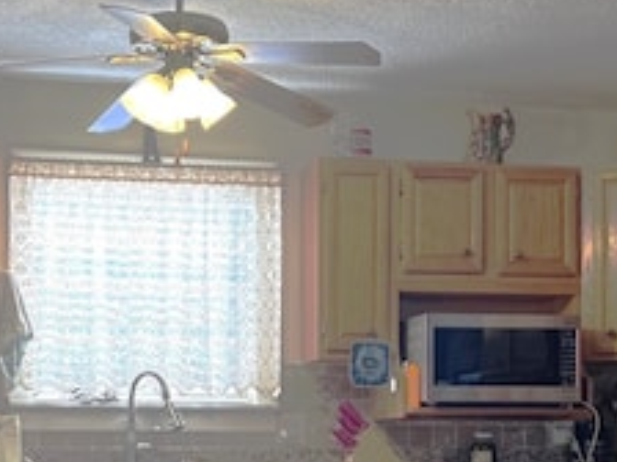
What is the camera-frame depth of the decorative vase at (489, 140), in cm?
527.0
